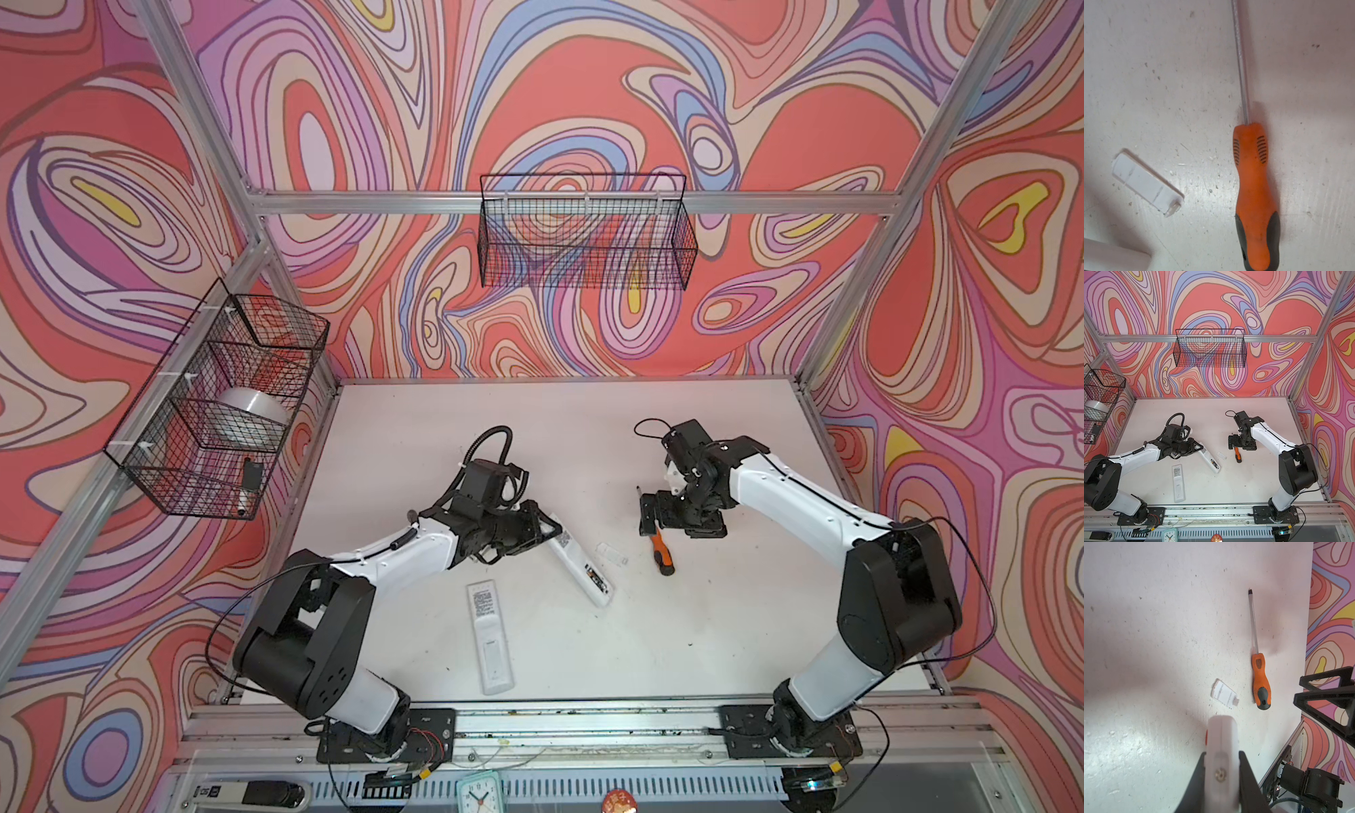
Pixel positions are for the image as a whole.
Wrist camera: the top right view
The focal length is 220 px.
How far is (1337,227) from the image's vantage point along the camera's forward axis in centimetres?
15.1

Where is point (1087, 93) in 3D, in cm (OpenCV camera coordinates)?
(-9.6, -2.8, 17.8)

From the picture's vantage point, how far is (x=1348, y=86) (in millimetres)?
130

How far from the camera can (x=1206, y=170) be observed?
0.551 feet

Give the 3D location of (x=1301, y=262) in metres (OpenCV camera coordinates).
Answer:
(0.066, 0.096, 0.166)

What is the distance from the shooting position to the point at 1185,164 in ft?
0.562

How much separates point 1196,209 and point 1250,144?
0.078m

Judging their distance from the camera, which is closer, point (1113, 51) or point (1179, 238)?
point (1113, 51)

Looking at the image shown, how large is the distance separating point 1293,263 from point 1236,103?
127 millimetres

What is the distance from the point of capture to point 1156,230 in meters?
0.195

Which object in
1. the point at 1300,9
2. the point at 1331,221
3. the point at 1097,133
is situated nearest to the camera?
the point at 1300,9

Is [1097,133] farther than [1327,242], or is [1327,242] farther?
[1097,133]

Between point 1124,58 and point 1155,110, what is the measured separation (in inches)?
1.46

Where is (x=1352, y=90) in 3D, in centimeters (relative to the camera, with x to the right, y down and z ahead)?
(7.9, -2.5, 13.0)

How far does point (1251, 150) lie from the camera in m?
0.134

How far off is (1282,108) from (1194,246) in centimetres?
13.2

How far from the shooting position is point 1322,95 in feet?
0.443

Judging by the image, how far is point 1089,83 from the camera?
175 mm

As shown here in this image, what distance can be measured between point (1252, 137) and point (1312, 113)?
4.1 cm

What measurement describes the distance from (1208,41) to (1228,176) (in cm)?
8.5

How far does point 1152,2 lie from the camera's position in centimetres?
15.0

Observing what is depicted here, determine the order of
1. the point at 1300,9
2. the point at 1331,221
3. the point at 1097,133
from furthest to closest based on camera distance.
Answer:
the point at 1097,133 > the point at 1331,221 > the point at 1300,9
